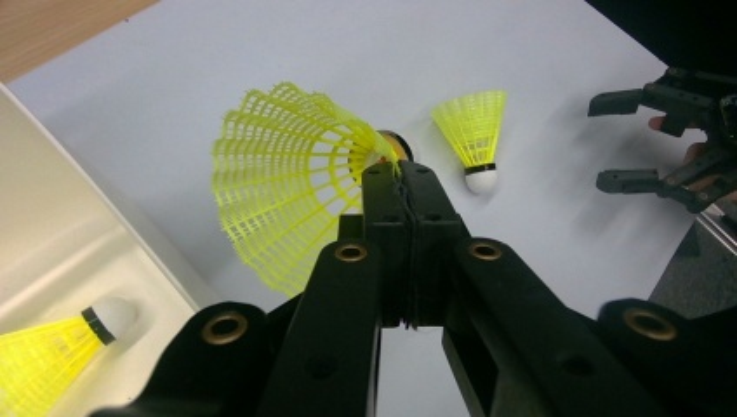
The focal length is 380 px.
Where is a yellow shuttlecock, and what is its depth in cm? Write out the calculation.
Pixel: (466, 117)
Endpoints: (466, 95), (490, 190)
Size in the image = sqrt((490 - 466)**2 + (190 - 95)**2) = 98 px
True size ~ 8.0 cm
Depth = focal length * true size / size in the image = 380 * 8.0 / 98 = 31.0 cm
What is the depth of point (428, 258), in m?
0.087
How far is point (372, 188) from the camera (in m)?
0.109
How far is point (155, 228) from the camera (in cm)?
28.0
